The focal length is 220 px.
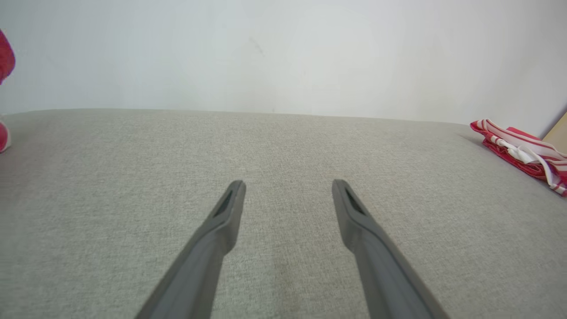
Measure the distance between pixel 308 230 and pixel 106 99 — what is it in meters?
0.57

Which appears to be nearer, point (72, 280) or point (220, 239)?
point (220, 239)

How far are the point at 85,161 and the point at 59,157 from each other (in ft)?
0.10

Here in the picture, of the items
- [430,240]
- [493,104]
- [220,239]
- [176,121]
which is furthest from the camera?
[493,104]

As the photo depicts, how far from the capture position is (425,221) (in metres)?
0.21

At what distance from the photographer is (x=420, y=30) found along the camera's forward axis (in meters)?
0.58

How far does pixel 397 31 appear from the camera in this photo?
568 millimetres

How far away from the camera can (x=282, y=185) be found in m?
0.22

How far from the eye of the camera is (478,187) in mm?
272

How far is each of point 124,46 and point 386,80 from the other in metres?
0.67

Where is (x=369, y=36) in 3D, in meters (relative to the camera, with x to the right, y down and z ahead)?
(0.227, -0.300, 0.560)

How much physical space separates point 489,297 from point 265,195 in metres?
0.20

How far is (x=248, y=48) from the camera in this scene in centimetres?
50.7

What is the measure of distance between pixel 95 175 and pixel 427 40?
2.582ft

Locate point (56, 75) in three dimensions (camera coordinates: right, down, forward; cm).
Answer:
(-48.8, -16.4, 44.7)

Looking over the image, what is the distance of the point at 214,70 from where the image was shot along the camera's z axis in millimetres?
516

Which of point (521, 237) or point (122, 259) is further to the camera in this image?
point (521, 237)

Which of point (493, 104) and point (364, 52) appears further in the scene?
point (493, 104)

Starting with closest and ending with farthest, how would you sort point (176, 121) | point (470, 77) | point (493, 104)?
point (176, 121), point (470, 77), point (493, 104)

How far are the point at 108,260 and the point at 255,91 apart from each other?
489mm

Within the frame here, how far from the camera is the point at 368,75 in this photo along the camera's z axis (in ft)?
2.04

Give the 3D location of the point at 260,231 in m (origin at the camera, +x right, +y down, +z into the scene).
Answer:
(-0.017, 0.063, 0.173)

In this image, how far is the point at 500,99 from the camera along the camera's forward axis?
2.609ft
